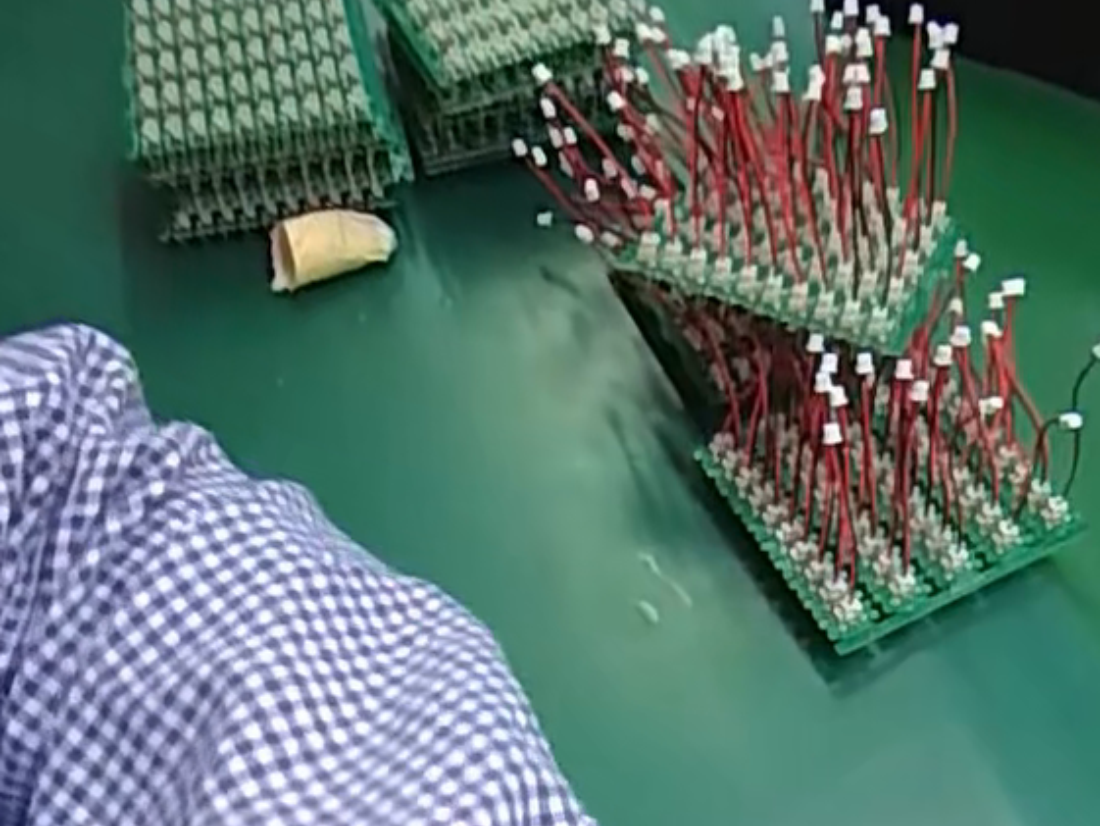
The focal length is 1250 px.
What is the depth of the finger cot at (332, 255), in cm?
44.1
